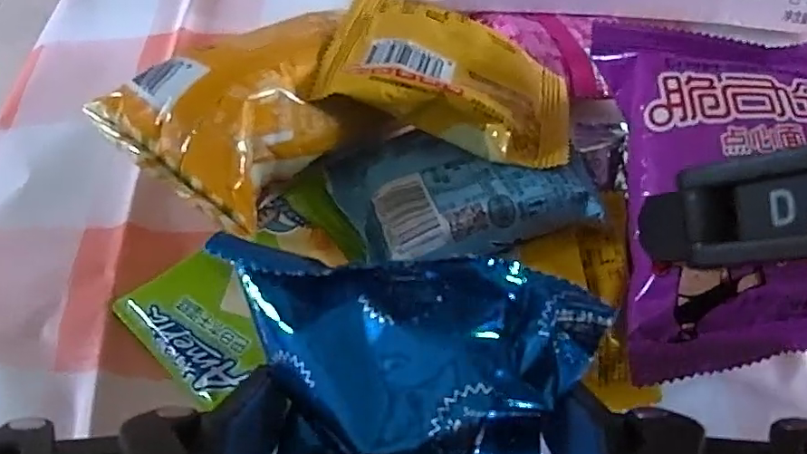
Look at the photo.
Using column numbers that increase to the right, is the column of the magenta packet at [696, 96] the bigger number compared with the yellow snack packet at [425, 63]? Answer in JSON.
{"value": "yes"}
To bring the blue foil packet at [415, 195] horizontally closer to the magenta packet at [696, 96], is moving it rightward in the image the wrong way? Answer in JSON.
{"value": "no"}
